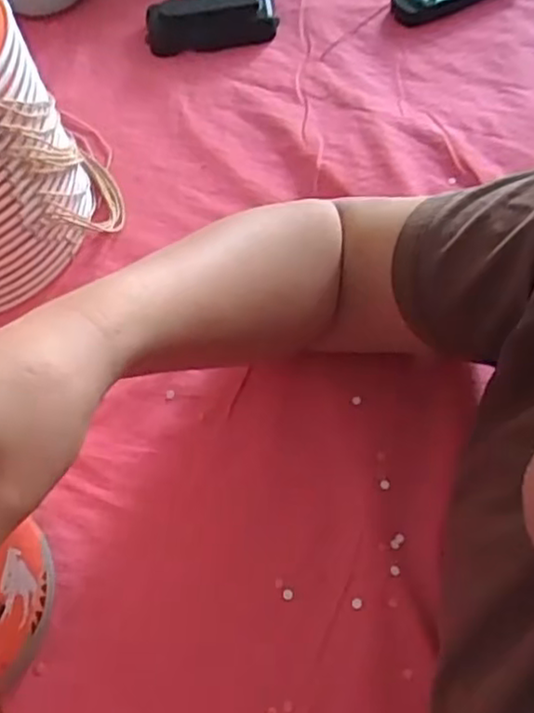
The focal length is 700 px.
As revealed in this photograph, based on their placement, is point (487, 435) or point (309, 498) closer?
point (487, 435)

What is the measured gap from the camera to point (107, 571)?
1.257 feet

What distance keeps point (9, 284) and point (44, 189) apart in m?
0.072

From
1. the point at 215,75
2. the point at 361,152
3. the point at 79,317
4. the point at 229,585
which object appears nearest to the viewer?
the point at 79,317

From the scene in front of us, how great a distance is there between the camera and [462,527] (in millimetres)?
331

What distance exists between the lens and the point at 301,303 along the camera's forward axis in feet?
1.194

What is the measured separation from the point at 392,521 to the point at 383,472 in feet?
0.092

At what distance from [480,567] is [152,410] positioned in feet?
0.691

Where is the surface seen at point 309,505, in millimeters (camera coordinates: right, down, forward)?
(24, 85, 398)

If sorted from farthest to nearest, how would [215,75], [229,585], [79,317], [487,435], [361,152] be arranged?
1. [215,75]
2. [361,152]
3. [229,585]
4. [487,435]
5. [79,317]

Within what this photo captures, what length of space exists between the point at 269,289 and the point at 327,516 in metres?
0.136

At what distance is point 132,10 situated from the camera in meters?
0.608

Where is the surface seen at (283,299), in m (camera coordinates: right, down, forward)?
(0.008, -0.029, 0.353)

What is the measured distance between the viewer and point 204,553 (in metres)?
0.388

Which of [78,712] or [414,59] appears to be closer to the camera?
[78,712]

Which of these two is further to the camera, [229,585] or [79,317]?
[229,585]

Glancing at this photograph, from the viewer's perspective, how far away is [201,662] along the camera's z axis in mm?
359

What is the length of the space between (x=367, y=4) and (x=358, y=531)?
0.461 metres

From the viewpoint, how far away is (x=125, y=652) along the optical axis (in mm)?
362

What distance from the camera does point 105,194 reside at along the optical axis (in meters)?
0.514

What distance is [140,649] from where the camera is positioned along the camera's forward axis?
362mm

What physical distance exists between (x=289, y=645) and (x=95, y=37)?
50.9 centimetres

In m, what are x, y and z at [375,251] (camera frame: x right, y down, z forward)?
(0.060, -0.058, 0.393)
